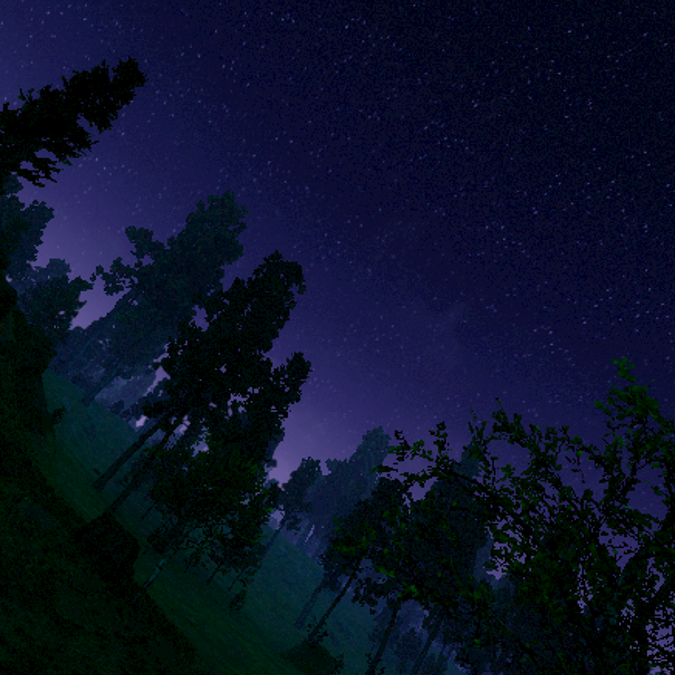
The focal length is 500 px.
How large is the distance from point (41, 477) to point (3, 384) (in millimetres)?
6774

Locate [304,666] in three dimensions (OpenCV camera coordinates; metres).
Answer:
(-4.25, 40.69, 58.84)

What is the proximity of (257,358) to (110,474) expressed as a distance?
24270 mm

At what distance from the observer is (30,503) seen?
23247 millimetres

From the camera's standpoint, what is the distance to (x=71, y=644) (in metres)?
17.7

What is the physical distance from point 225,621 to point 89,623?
3749cm

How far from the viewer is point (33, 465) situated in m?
31.9

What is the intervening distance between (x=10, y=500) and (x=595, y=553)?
23701 mm

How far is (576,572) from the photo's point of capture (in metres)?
15.9

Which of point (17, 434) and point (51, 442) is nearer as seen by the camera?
point (17, 434)

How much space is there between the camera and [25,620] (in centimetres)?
1680

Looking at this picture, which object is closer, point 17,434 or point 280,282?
point 17,434

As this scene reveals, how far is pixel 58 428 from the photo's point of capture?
74197 millimetres

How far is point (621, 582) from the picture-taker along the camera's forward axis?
1290 centimetres

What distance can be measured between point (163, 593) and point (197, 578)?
2903 cm

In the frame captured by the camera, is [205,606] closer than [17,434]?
No

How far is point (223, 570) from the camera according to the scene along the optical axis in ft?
243

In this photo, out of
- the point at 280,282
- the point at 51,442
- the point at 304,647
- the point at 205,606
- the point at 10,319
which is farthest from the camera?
the point at 280,282

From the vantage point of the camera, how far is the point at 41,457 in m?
34.1

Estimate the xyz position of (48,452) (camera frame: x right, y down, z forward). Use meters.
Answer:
(-21.46, 8.67, 35.73)

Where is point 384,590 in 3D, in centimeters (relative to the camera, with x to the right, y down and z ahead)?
(678, 3774, 7166)

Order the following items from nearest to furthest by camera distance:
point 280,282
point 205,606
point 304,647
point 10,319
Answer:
point 10,319 → point 205,606 → point 304,647 → point 280,282

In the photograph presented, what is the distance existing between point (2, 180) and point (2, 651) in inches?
2351
